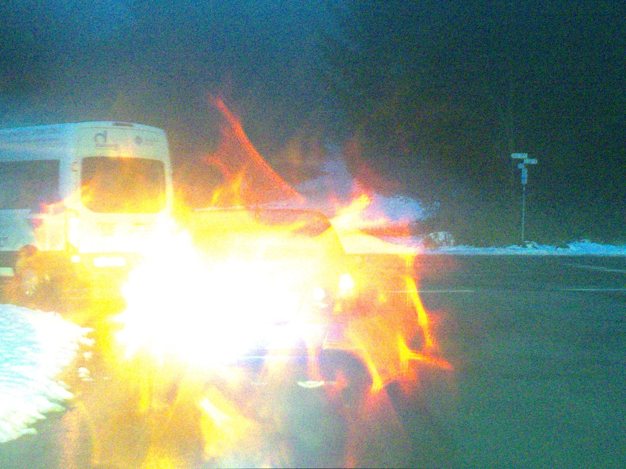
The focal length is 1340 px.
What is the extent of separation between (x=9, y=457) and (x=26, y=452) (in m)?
0.37

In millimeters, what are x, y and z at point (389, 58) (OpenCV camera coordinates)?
(3262, -7478, 57398)

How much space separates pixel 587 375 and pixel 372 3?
44811 mm

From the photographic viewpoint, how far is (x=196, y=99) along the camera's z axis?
373 inches

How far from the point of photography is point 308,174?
9549 millimetres

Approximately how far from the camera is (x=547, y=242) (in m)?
38.6

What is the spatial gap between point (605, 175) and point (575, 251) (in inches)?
560

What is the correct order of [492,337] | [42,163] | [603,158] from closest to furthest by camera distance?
[492,337]
[42,163]
[603,158]

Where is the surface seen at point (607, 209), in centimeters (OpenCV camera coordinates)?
(920, -79, 4180)

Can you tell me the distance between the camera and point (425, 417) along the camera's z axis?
9.86 m

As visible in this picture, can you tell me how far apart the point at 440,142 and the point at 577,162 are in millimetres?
8216

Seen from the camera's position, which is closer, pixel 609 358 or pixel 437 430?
pixel 437 430

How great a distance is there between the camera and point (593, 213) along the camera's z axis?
41591mm

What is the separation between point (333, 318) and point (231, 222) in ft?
3.27

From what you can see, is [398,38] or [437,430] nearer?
[437,430]

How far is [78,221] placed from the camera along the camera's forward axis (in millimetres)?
19250

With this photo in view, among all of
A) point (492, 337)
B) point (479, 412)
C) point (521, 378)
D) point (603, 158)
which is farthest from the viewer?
point (603, 158)

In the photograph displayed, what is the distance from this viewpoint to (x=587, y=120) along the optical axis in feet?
171

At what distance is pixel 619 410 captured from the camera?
10.3 metres

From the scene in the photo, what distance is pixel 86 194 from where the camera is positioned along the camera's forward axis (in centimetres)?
1917

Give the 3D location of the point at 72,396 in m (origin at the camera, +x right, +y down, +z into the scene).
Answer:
(-1.86, 1.24, 10.37)

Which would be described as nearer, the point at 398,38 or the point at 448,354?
the point at 448,354

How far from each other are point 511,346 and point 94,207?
23.5 feet
